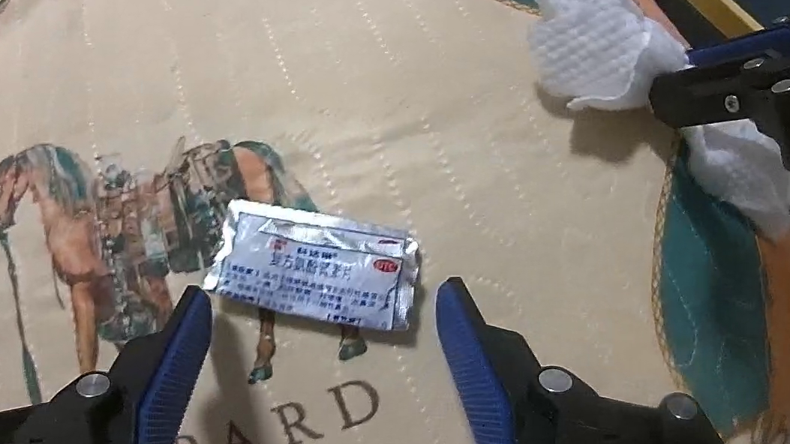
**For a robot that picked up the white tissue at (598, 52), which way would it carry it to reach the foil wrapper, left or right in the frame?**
Left.

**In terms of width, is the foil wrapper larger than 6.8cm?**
No.

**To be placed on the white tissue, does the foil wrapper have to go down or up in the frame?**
Up.

